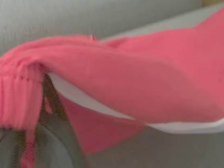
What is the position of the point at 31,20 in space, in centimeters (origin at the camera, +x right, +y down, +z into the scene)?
(-13.0, -10.4, 41.2)

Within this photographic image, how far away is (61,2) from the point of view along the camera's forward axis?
1.465 ft

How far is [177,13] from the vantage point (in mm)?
594

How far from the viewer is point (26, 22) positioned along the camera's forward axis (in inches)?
16.08

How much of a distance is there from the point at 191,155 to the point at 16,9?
0.328 metres

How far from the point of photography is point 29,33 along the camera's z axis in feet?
1.344

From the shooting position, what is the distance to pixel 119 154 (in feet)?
0.772

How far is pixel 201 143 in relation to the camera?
0.256 meters

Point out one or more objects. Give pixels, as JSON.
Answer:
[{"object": "garment", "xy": [166, 68]}]

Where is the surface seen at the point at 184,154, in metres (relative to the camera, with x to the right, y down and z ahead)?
(0.056, 0.057, 0.246)

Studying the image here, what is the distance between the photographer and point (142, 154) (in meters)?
0.239

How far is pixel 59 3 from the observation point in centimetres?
44.5
